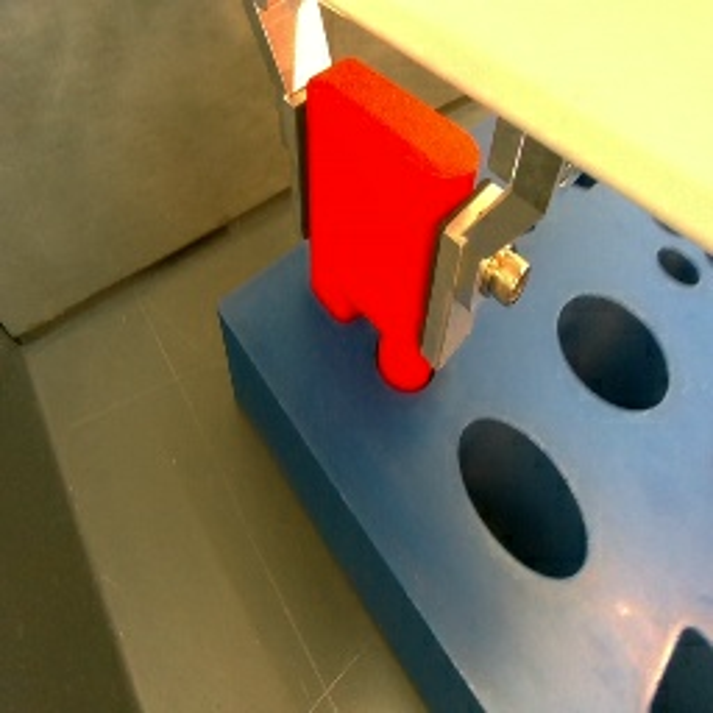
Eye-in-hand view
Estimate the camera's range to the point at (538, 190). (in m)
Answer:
0.088 meters.
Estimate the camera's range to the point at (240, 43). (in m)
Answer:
0.242 meters.
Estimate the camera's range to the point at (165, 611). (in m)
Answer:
0.158 meters.
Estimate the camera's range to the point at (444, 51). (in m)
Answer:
0.074 meters.
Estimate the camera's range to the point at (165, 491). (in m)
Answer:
0.179 meters.
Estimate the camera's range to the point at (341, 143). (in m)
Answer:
0.120 meters.
